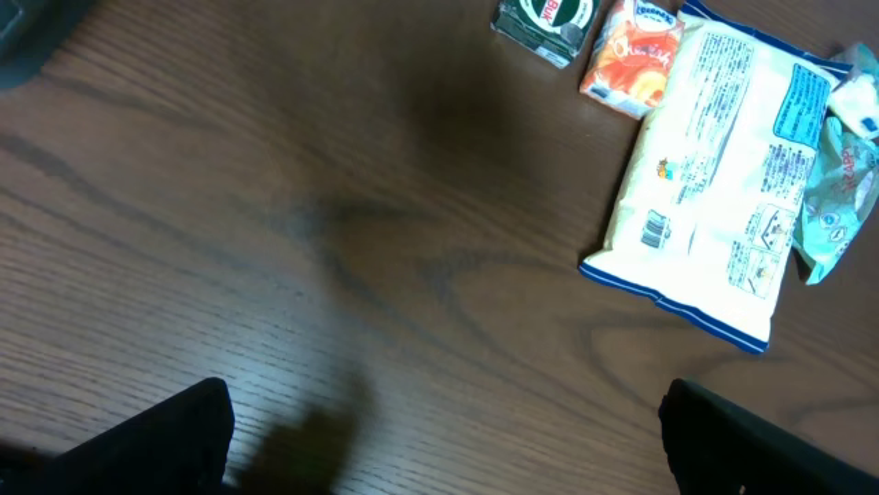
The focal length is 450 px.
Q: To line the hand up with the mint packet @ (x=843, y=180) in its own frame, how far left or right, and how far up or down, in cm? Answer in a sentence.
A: The gripper should go 30.4 cm to the right and 2.9 cm down.
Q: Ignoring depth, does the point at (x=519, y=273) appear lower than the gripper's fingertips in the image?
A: No.
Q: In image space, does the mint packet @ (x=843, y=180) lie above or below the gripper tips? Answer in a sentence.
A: The mint packet @ (x=843, y=180) appears above the gripper tips in the 2D image.
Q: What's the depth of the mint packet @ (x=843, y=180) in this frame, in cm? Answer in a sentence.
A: It's 33.4 cm away.
